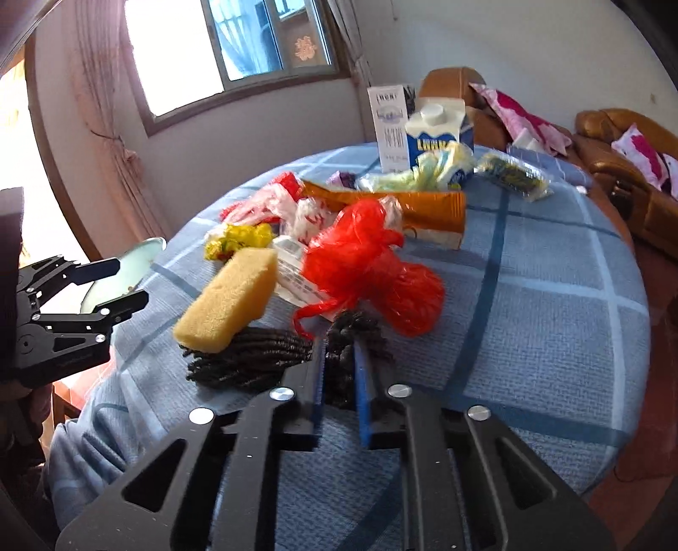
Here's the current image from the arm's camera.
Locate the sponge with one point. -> (231, 293)
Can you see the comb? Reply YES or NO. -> NO.
